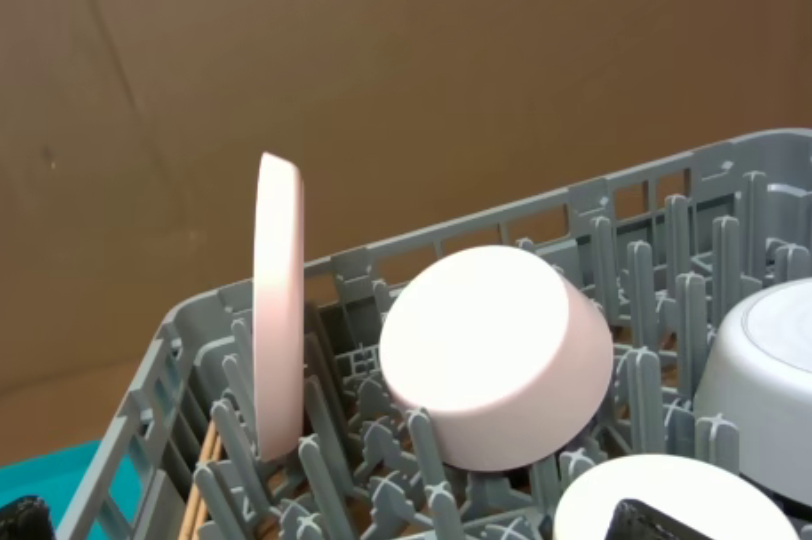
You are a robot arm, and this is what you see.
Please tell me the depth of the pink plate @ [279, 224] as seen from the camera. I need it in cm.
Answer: about 27.2 centimeters
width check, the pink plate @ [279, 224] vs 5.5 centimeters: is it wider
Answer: no
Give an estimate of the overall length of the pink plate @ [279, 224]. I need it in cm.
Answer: about 15.4 centimeters
